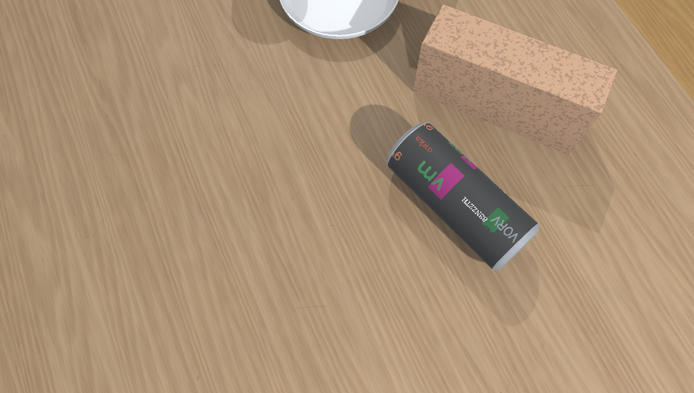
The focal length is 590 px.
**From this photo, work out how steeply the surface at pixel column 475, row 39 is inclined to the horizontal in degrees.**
0°

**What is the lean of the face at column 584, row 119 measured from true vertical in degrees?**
0°

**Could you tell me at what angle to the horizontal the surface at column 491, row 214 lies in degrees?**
10°

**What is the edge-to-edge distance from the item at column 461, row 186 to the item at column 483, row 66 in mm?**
44 millimeters

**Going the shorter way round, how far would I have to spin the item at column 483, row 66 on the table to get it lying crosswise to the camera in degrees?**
26°

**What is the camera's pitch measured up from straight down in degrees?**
22°

